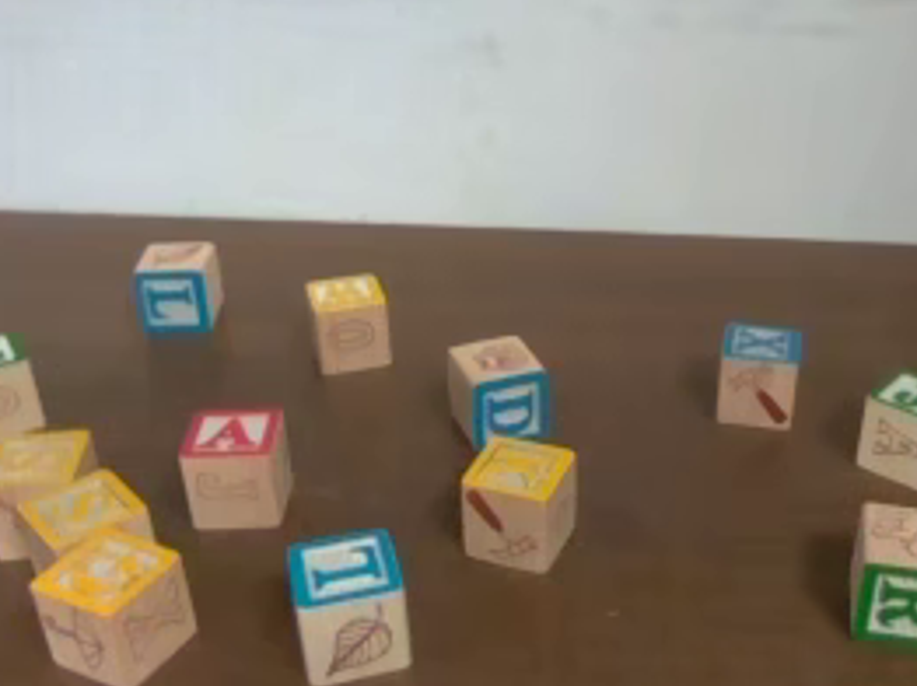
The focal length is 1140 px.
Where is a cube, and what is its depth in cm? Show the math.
Position in the image: (110, 596)
Endpoints: (53, 658), (177, 561)
Size in the image = sqrt((177 - 53)^2 + (658 - 561)^2) = 157 px
Real size: about 4.6 cm
Depth = focal length * real size / size in the image = 1140 * 4.6 / 157 = 33.4 cm
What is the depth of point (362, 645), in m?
0.33
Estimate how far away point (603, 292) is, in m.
0.56
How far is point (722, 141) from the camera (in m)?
0.60
